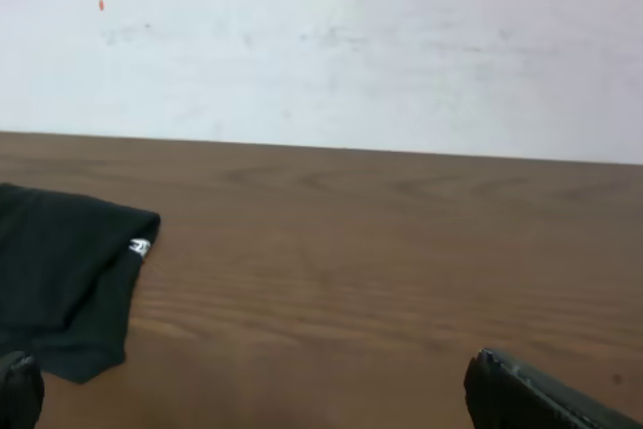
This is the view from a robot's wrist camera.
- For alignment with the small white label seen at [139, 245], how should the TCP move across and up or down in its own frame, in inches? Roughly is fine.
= left by 4, down by 5
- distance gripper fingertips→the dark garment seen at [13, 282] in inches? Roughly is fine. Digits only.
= 11
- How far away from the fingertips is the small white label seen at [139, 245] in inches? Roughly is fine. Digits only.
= 12
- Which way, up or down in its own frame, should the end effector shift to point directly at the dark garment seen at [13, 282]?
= down
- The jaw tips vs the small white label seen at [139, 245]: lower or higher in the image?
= lower
